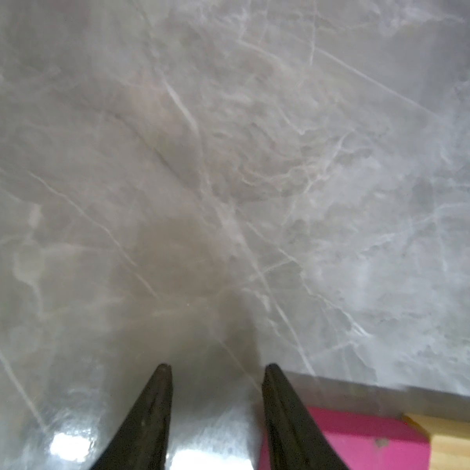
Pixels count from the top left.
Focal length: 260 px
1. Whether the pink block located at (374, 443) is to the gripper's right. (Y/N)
Y
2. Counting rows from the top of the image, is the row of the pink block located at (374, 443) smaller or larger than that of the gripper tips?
larger
